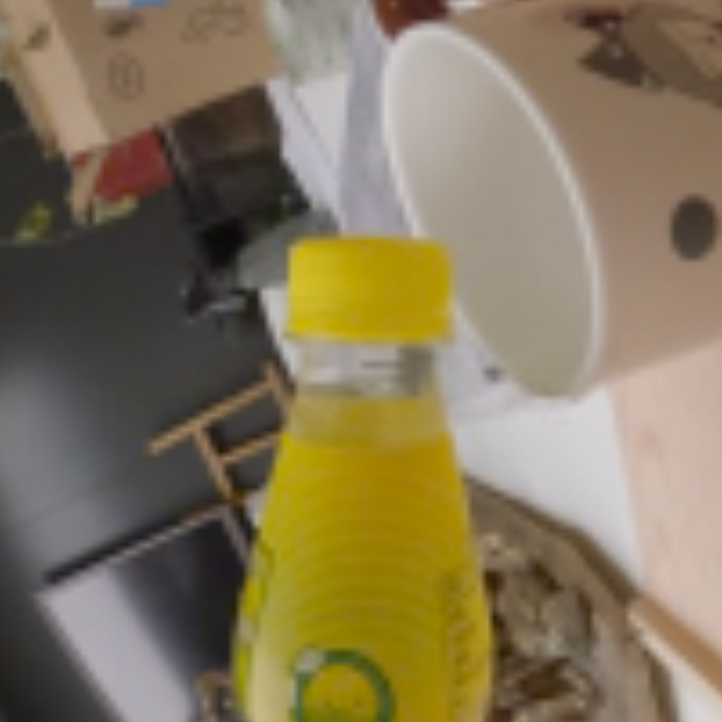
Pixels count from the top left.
**If I'm looking through this camera, how far away is point (119, 429)? Answer in feet. Answer in JSON.**
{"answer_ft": 7.5}

**camera distance: point (169, 314) less than point (480, 422)? Answer in JSON.**
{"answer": false}

**Could you tell me how far apart point (148, 487) and point (176, 472) really are? Answer in feet. Answer in JSON.**
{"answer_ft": 0.4}

**How far is point (46, 682) from where the picture was taken? Answer in feet. Answer in JSON.**
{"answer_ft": 7.5}

**Please report the distance between the lens and point (176, 472). Answer in feet. Answer in JSON.**
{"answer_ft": 7.7}

